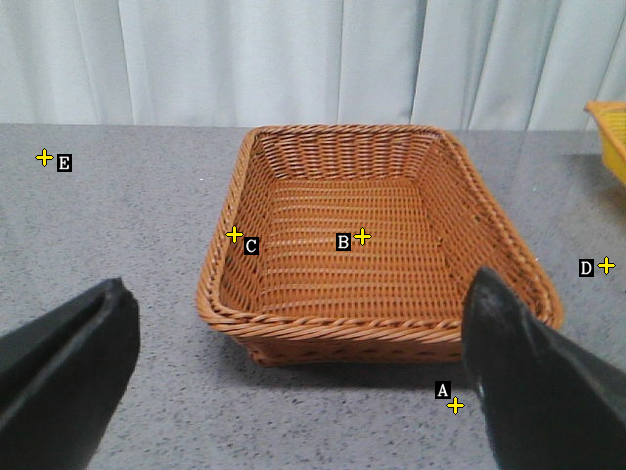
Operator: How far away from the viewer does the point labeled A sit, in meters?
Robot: 0.325 m
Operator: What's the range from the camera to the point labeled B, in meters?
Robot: 0.479 m
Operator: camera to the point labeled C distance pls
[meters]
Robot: 0.401 m
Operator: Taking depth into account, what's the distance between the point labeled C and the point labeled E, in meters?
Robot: 0.394 m
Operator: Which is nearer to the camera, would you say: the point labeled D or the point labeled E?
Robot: the point labeled D
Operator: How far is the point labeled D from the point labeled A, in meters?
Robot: 0.247 m
